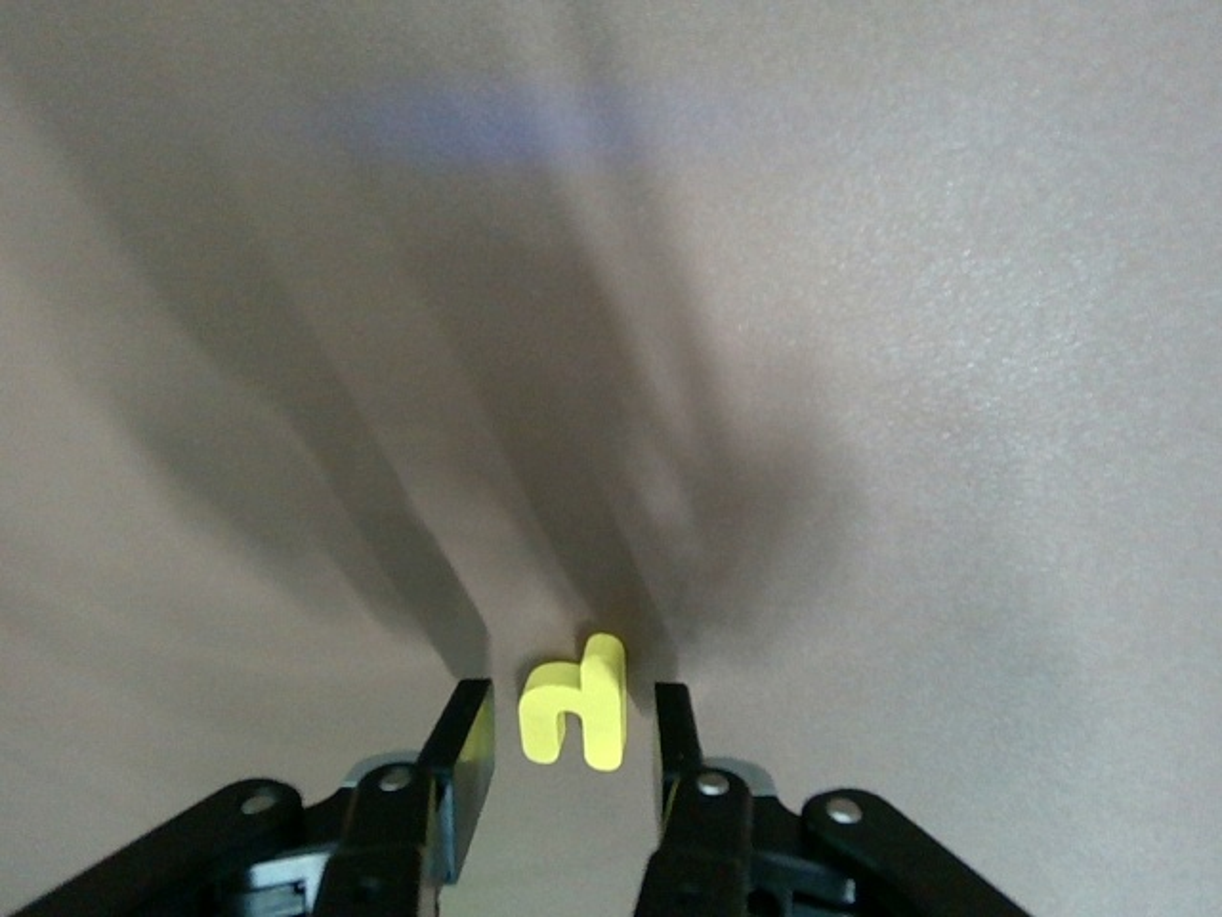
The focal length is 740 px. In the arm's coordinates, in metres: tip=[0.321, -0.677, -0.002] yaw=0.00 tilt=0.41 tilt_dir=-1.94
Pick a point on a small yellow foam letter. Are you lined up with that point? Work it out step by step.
Small yellow foam letter: at (592, 688)
Where the gripper would land: (570, 746)
Error right in the image ≈ 0.006 m
Error up in the image ≈ 0.020 m
Image right, in the arm's axes = (cos(yaw), sin(yaw)) = (cos(0.00), sin(0.00)) = (1.000, 0.000)
Image up, in the arm's axes = (-sin(yaw), cos(yaw)) = (0.000, 1.000)
Move = error right · image right + error up · image up = 0.006 · (1.000, 0.000) + 0.020 · (0.000, 1.000) = (0.006, 0.020) m
Target = tip + move = (0.321, -0.677) + (0.006, 0.020) = (0.327, -0.657) m
Length of the move = √(0.006² + 0.020²) = 0.021 m
Lined up (within 0.02 m)? 0.021 ≥ 0.02, so no
